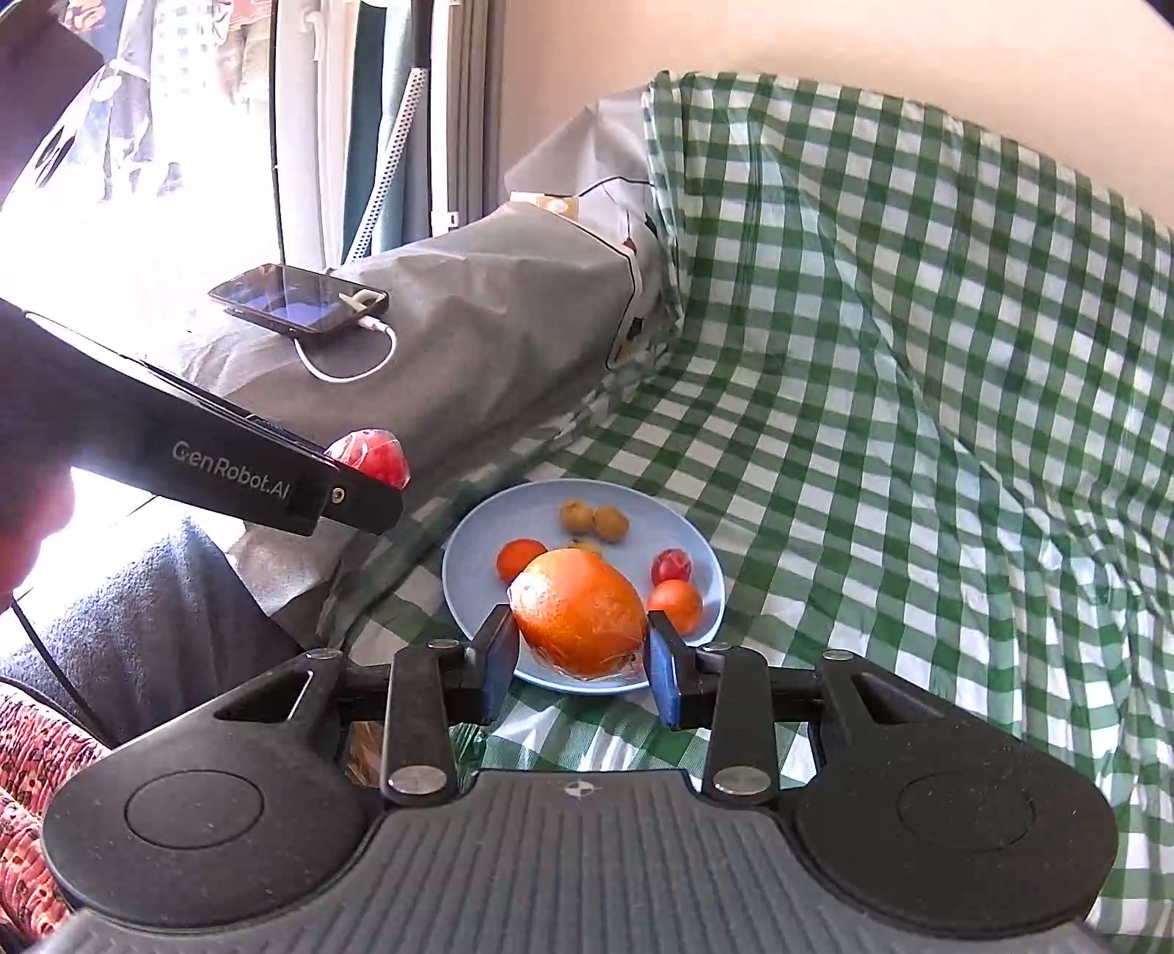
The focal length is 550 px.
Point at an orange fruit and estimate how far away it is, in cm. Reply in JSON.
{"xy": [577, 610], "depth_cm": 12.8}
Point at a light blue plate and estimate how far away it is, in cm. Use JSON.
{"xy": [527, 508], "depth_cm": 43.1}
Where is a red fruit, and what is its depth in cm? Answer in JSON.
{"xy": [373, 452], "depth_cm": 19.2}
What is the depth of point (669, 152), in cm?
63.6
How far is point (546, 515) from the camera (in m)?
0.433
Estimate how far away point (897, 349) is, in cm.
55.3
